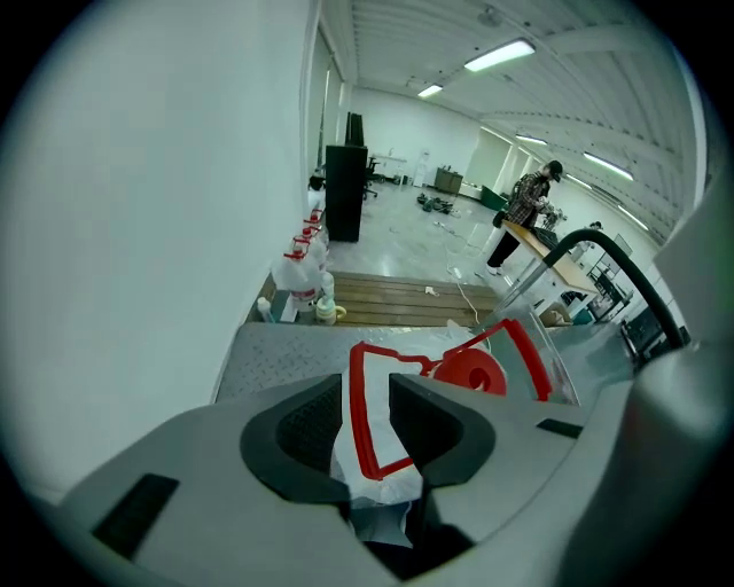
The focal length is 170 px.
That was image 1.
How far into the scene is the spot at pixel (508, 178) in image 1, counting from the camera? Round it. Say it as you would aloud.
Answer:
Four hundred forty-one centimetres.
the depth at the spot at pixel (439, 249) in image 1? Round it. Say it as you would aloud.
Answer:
Two hundred twenty-nine centimetres.
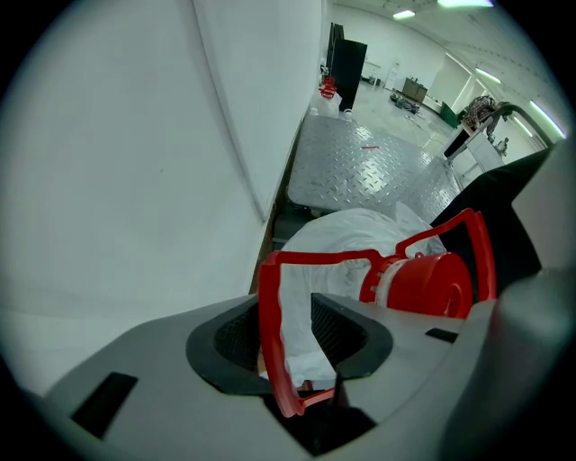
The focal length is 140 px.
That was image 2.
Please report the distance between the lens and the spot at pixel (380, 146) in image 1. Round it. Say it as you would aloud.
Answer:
Four hundred five centimetres.
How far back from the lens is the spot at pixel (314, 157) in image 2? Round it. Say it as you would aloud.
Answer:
Fifty-one centimetres.
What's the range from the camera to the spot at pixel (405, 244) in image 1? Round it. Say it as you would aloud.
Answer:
Two hundred twenty-one centimetres.
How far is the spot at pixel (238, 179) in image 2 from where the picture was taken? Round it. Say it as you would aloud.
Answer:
Twenty-four centimetres.
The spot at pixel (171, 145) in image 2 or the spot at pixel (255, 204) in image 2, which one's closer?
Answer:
The spot at pixel (171, 145) in image 2.
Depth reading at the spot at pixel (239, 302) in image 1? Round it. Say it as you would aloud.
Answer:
Sixty-seven centimetres.
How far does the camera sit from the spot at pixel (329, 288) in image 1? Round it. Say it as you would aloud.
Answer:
One hundred eight centimetres.
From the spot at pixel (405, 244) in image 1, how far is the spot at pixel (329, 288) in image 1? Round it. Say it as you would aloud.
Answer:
One hundred forty-nine centimetres.
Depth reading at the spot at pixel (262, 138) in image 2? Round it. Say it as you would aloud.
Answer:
Twenty-seven centimetres.
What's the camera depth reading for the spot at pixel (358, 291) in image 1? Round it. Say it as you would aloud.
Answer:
One hundred thirty-seven centimetres.
